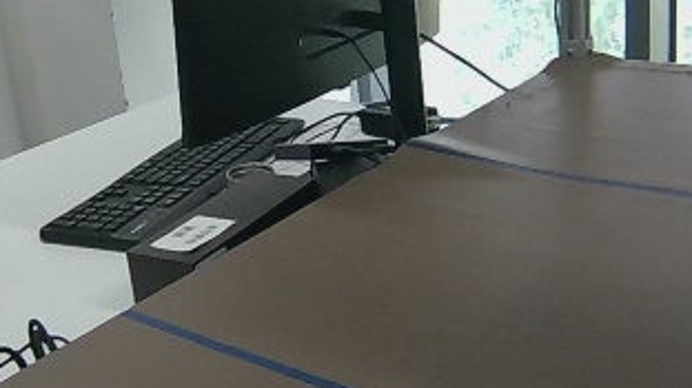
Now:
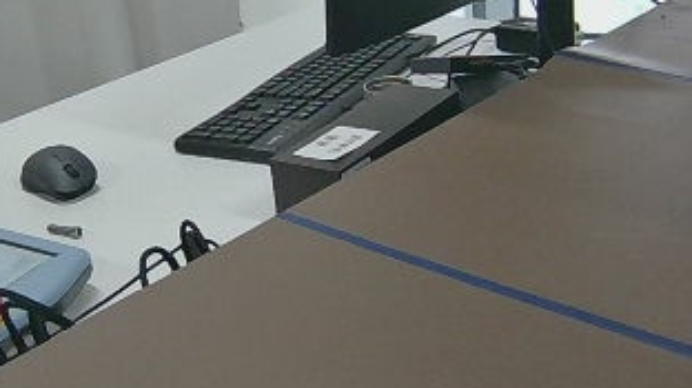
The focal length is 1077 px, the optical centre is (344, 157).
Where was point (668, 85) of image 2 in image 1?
[508, 174]
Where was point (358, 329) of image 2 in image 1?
out of view
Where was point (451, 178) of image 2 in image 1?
[294, 272]
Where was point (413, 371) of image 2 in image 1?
out of view
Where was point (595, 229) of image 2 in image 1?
[424, 322]
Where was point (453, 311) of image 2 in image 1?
out of view
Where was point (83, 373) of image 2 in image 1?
out of view
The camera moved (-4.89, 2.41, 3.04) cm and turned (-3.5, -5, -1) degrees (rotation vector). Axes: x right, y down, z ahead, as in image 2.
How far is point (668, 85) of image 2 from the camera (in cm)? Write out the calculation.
Match in image 1: (508, 174)
Lens distortion: small
Corrected for the turn = (508, 174) rotated by (3.5, 5, 1) degrees = (606, 112)
Parallax in x = 606 − 668 = -62 px
Pixels from centre = 606 − 344 = 262 px
Depth = (focal length × move right − pixels from centre × move ahead) / parallax = (1077 × (-4.89) − 262 × 3.04) / (-62) = (-5266.53 − 796.48) / (-62) = -6063.01 / (-62) = 97.8 cm
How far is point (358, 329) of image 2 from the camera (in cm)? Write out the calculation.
Match in image 1: out of view, so can't triangulate
Depth ≈ 65.6 cm
